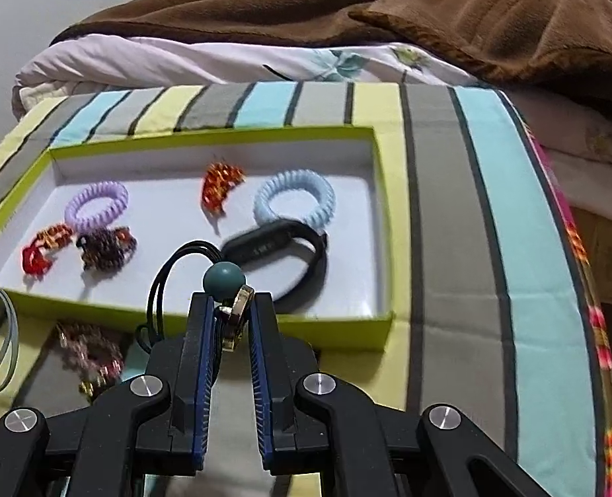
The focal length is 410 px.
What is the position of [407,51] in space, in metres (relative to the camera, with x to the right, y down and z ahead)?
(0.148, -0.258, 0.495)

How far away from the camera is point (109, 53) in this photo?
58.0 centimetres

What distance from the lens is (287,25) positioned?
0.661 m

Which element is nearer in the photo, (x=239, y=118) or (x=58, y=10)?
(x=239, y=118)

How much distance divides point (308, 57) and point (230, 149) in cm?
29.5

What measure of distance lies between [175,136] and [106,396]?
0.827ft

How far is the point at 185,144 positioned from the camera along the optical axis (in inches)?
11.45

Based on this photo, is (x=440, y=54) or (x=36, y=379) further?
(x=440, y=54)

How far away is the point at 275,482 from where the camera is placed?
0.159 m

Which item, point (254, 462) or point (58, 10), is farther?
point (58, 10)

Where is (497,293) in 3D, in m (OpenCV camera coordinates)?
(0.110, 0.027, 0.213)

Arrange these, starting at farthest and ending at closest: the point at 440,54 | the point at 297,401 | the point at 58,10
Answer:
the point at 58,10
the point at 440,54
the point at 297,401

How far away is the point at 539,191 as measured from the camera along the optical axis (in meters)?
0.254

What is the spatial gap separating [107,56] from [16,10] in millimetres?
896

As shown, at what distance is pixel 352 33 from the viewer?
55.6cm

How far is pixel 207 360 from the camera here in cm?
8.9

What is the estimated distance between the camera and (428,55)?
48.6 cm

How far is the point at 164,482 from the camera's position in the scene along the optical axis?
15.7 centimetres

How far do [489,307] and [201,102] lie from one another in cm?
31.4

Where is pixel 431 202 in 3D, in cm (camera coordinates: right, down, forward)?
(8.6, -2.9, 26.6)

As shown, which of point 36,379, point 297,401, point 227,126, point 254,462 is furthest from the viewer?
point 227,126

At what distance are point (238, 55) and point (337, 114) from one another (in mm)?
281

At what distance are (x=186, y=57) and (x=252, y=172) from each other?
0.386m
